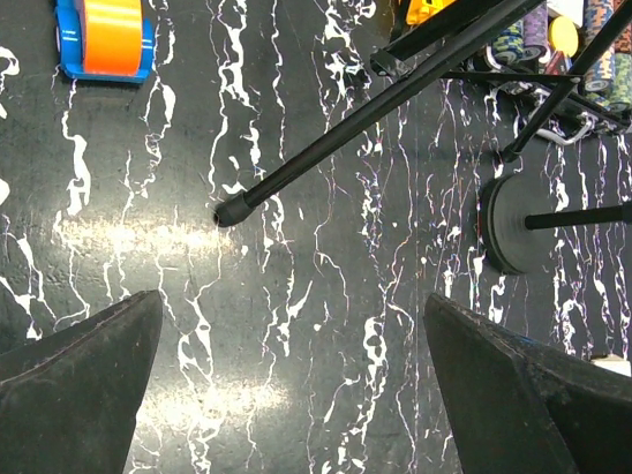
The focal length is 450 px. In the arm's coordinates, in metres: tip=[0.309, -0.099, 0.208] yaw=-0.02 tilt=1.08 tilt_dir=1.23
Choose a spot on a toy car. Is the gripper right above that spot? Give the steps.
Toy car: at (105, 42)
Where the gripper would land: (152, 301)
Gap right in the image ≈ -0.047 m
Gap up in the image ≈ 0.151 m
Image right, in the arm's axes = (cos(yaw), sin(yaw)) = (cos(-0.02), sin(-0.02)) = (1.000, -0.020)
Image up, in the arm's axes = (-sin(yaw), cos(yaw)) = (0.020, 1.000)
Move = gap right × image right + gap up × image up = -0.047 × (1.000, -0.020) + 0.151 × (0.020, 1.000) = (-0.044, 0.152) m
Target = tip + move = (0.309, -0.099) + (-0.044, 0.152) = (0.265, 0.053) m
Length of the move = √((-0.044)² + 0.152²) = 0.158 m
Lined up (within 0.02 m)? 0.158 ≥ 0.02, so no
